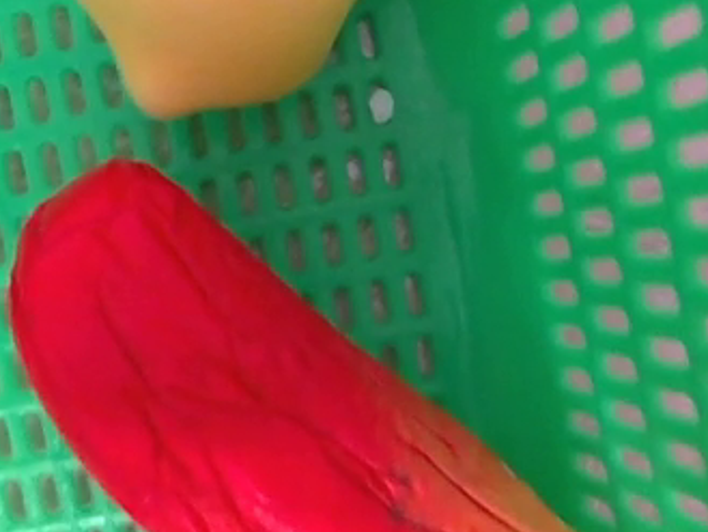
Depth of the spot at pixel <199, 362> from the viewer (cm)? Maybe 11.2 cm.
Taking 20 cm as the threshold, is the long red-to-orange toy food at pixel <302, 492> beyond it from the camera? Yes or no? no
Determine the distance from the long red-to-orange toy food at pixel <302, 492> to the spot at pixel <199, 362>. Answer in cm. I'd say 2.2 cm.
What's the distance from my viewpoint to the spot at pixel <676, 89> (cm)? Somewhere near 10.5 cm.
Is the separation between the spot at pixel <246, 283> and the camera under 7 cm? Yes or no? no
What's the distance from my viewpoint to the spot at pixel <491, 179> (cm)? It's about 14.9 cm away.
